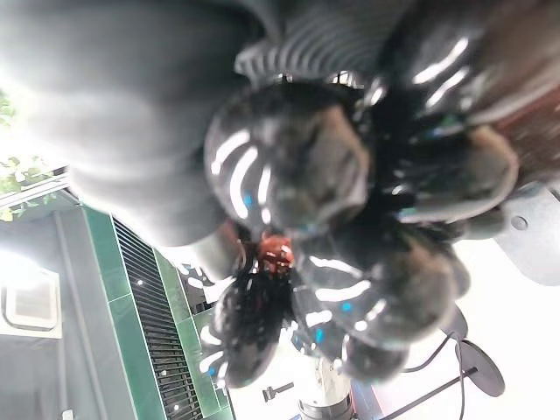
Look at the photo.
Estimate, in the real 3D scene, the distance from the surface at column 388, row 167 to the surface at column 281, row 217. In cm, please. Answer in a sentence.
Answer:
The distance separating the surface at column 388, row 167 and the surface at column 281, row 217 is roughly 3.1 cm.
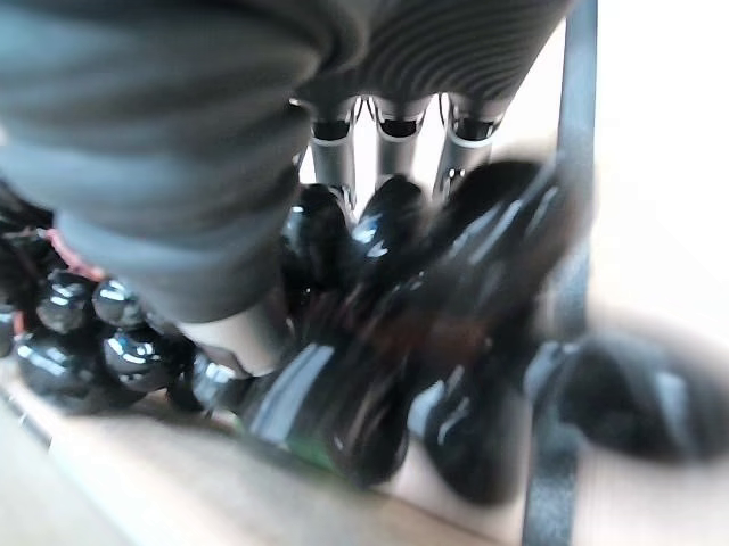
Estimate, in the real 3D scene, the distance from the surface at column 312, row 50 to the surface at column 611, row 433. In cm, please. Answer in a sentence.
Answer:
The distance separating the surface at column 312, row 50 and the surface at column 611, row 433 is roughly 13.5 cm.
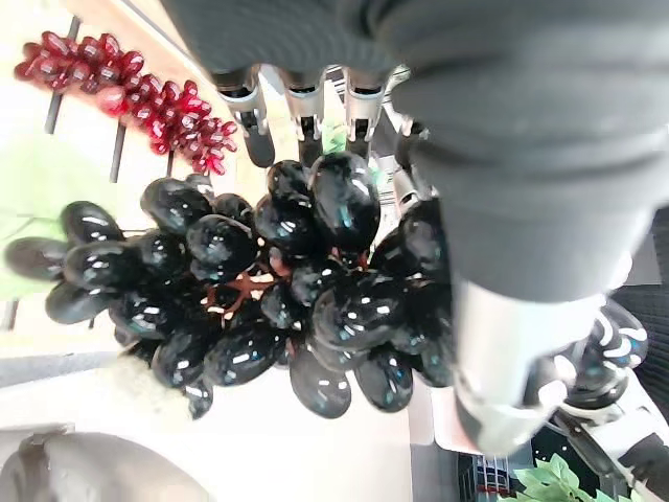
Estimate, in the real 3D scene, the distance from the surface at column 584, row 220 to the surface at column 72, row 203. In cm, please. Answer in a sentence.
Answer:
The distance separating the surface at column 584, row 220 and the surface at column 72, row 203 is roughly 18.8 cm.
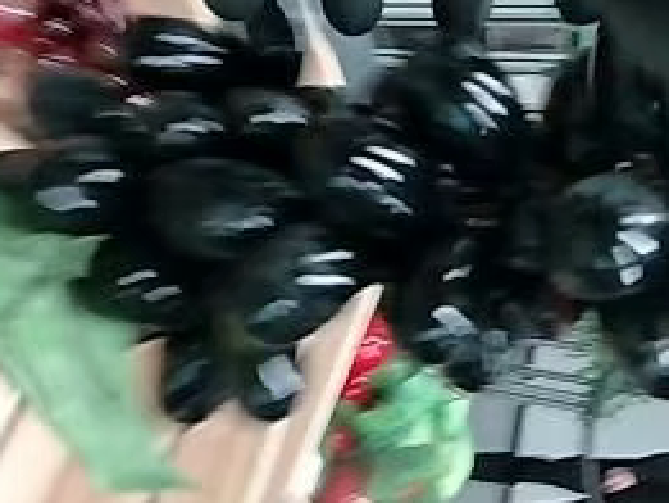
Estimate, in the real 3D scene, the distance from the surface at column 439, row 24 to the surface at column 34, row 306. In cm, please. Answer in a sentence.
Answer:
The distance separating the surface at column 439, row 24 and the surface at column 34, row 306 is roughly 9.7 cm.
